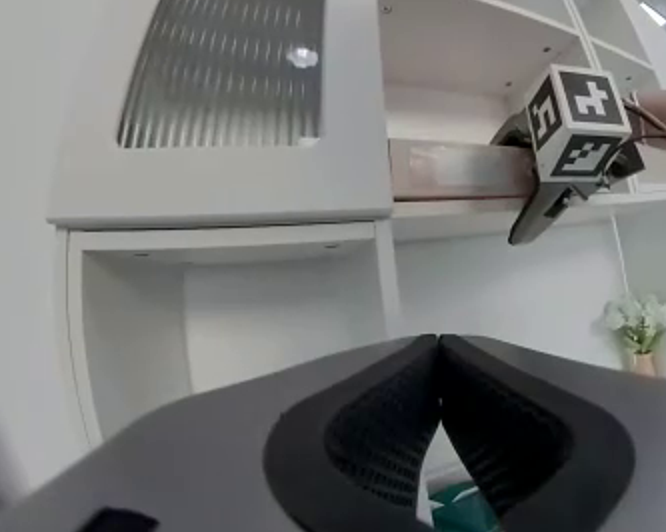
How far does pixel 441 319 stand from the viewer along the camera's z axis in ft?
1.642

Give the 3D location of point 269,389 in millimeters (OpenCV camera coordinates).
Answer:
(-19, 34, 90)

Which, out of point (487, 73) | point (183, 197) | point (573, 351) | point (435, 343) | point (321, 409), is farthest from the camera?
point (573, 351)

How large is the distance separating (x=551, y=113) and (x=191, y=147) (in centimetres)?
28.8

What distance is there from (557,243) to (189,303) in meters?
0.681

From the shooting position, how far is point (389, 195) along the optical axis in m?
0.246

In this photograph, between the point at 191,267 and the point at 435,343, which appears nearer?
the point at 435,343

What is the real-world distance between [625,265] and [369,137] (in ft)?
2.475

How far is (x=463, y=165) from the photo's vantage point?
25.7 centimetres

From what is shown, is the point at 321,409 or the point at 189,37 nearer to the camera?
the point at 321,409

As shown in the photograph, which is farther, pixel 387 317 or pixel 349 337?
pixel 349 337

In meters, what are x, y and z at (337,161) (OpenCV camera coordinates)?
(0.000, -0.085, 0.243)

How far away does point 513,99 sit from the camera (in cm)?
50.2

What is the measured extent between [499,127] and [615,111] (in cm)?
43.6

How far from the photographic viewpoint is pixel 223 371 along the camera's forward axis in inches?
18.25

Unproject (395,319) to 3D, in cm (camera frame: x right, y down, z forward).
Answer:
(5.0, 4.5, 25.5)

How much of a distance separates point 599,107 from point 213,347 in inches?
21.23

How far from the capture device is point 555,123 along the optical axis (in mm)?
165

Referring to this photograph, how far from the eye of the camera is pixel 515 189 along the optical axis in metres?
0.263

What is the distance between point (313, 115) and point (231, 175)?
3.27 inches

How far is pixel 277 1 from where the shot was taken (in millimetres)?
245

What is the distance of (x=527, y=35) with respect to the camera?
0.317m

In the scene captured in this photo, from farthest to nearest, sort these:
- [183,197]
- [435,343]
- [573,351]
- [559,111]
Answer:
[573,351]
[183,197]
[559,111]
[435,343]
